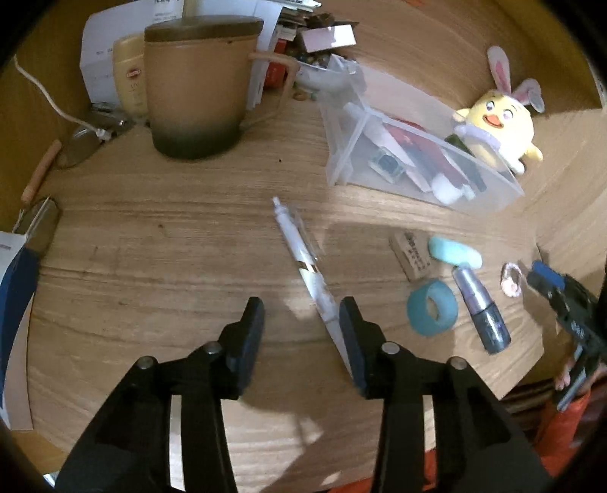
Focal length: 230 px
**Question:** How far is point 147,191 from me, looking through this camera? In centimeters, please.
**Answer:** 14.9 cm

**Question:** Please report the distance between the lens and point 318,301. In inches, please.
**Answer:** 5.4 in

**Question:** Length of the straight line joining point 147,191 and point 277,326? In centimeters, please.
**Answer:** 14.0 cm

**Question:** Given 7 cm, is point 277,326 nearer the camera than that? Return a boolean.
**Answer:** false

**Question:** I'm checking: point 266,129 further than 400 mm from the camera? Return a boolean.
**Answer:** false

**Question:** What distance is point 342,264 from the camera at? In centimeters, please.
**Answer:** 16.0 cm

